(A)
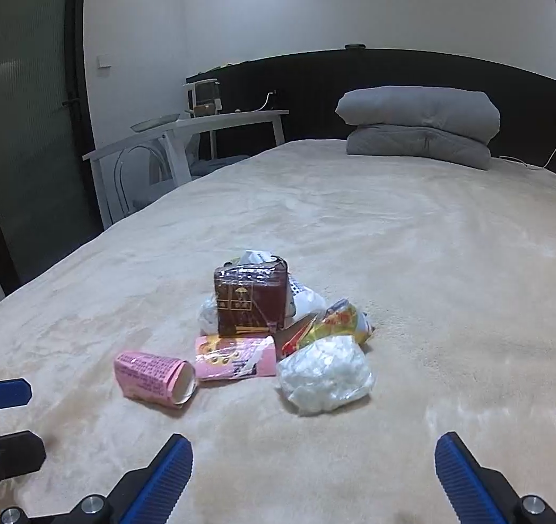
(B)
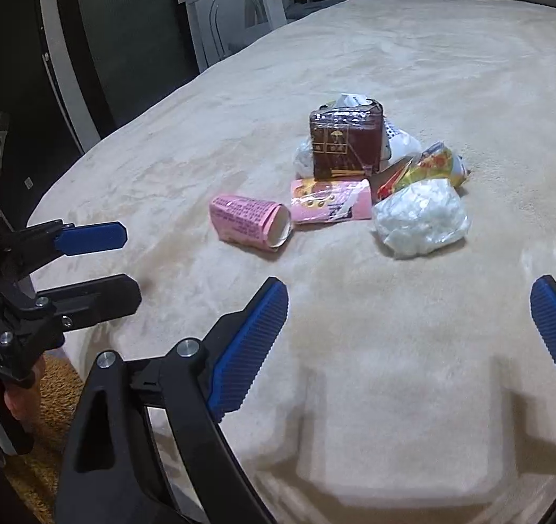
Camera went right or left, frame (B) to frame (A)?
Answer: right
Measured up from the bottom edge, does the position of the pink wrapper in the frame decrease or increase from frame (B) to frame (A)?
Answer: decrease
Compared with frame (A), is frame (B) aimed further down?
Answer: yes
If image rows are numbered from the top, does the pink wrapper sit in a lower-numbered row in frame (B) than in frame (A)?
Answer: yes
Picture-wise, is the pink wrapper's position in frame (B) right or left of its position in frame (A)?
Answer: right
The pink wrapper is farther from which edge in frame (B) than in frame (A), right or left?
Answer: left
